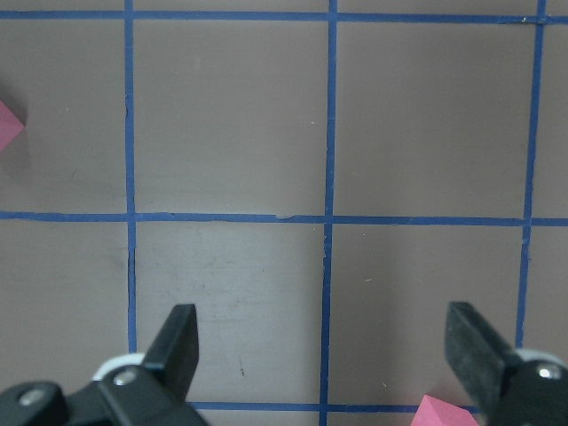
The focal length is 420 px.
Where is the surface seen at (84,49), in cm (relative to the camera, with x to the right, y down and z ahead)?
(-24.3, -19.1, 48.8)

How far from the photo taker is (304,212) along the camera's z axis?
502 mm

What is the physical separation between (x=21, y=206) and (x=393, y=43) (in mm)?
486

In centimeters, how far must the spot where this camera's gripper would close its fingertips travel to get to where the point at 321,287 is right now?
35.5

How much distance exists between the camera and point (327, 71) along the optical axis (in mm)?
488

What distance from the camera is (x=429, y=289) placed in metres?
0.508

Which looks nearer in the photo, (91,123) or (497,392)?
(497,392)

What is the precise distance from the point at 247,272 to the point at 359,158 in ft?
0.636

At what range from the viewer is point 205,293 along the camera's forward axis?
0.511 metres

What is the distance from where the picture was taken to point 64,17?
0.485 m

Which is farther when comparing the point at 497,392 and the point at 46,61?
the point at 46,61

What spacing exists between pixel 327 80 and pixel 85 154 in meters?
0.303

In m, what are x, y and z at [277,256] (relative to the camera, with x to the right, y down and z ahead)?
(-0.017, 0.054, 0.506)

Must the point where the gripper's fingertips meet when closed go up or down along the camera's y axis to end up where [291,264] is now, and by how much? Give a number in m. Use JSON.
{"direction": "down", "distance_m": 0.026}

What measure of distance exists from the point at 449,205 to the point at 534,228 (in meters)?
0.108

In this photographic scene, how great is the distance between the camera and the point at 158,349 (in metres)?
0.113

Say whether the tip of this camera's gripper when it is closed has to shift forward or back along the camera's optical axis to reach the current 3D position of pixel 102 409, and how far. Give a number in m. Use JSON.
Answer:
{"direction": "back", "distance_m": 0.068}

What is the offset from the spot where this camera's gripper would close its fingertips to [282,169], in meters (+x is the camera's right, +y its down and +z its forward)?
(-0.022, -0.088, 0.339)

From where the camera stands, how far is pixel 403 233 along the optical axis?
1.651ft

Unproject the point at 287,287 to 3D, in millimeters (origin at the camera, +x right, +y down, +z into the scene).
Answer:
(-5, 93, 510)

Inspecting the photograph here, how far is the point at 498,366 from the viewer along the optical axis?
0.353 ft

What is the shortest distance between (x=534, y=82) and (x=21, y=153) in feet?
2.023

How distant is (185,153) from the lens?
1.630ft

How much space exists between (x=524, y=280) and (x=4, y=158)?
25.52 inches
